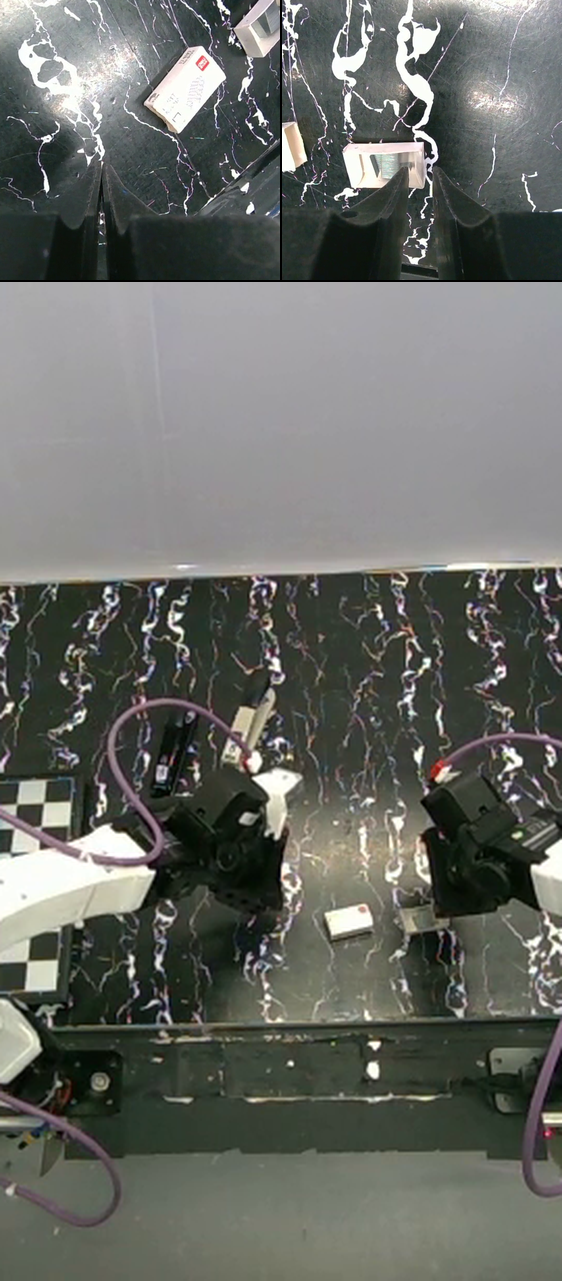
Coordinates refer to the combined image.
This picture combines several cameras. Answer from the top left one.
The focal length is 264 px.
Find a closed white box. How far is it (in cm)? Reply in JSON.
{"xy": [185, 88], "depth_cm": 17.9}
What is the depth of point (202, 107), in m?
0.21
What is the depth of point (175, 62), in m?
0.19
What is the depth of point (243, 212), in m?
0.28
